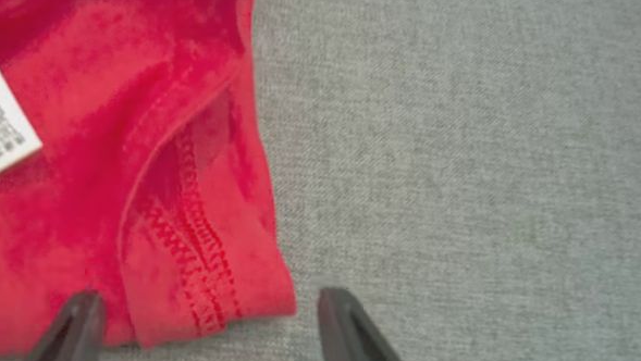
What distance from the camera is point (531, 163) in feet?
0.558

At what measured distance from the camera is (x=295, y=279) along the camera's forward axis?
131mm

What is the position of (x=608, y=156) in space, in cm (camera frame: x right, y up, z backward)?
(8.2, 0.6, -18.1)

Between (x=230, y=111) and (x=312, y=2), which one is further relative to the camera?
(x=312, y=2)

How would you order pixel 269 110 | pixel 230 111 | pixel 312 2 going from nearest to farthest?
pixel 230 111
pixel 269 110
pixel 312 2

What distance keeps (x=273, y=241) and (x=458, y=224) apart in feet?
0.184

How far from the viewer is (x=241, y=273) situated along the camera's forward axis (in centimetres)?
11.0

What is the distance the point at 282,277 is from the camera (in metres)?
0.115

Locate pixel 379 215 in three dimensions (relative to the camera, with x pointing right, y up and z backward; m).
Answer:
(0.015, -0.010, -0.146)

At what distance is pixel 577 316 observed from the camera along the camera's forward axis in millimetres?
153

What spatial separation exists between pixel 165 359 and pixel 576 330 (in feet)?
0.345

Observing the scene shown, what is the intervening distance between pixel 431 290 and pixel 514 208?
0.036 metres

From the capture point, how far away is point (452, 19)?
188 mm

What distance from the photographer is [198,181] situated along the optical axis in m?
0.117

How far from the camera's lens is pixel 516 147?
171 millimetres

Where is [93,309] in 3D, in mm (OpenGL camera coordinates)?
(-41, -23, -90)

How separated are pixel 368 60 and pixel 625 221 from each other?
0.085m

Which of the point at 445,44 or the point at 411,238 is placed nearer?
the point at 411,238

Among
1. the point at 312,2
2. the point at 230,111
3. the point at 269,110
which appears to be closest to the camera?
the point at 230,111

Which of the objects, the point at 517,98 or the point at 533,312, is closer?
the point at 533,312

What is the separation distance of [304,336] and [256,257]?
25 millimetres

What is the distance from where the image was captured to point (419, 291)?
141mm

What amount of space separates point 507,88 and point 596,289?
0.063 meters
